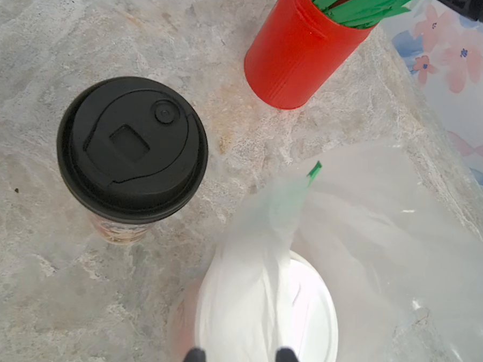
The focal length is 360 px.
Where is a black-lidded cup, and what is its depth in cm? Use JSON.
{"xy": [131, 133], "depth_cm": 21.1}
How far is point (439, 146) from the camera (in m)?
0.569
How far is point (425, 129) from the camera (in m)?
0.572
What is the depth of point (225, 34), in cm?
49.3
